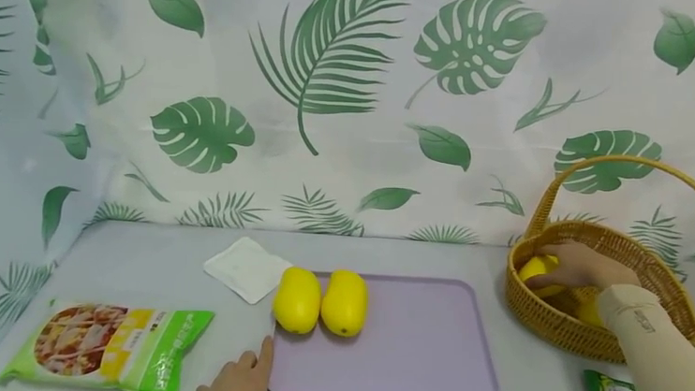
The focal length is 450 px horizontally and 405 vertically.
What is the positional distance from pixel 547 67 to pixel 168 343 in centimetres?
62.2

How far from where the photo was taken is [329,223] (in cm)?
80.7

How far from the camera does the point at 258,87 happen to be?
61.1 centimetres

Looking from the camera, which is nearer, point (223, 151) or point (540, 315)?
point (540, 315)

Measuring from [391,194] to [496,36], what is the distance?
1.038ft

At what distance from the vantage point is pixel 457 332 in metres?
0.650

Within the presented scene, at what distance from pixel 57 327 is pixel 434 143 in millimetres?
570

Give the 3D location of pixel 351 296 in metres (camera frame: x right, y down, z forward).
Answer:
(0.006, 0.160, 0.655)

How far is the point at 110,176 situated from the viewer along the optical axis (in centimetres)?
72.9

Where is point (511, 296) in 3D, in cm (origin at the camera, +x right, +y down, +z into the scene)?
(24.6, 16.7, 67.8)

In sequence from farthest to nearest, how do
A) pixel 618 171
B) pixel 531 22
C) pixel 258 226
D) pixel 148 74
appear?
pixel 258 226 > pixel 618 171 > pixel 148 74 > pixel 531 22

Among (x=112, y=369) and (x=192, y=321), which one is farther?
(x=192, y=321)

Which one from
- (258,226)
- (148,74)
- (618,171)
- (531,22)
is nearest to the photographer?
(531,22)

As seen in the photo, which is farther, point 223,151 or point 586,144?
point 223,151

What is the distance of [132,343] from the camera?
0.586m

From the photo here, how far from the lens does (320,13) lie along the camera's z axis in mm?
521

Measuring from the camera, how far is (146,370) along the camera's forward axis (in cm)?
57.1

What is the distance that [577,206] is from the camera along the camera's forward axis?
2.439ft

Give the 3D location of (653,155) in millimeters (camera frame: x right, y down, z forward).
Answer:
(426, -62, 624)

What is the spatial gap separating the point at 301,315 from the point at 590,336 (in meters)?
0.390

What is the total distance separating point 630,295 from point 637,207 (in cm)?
29.2

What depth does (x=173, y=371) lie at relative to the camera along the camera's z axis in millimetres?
578

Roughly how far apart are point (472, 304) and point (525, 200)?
0.202m
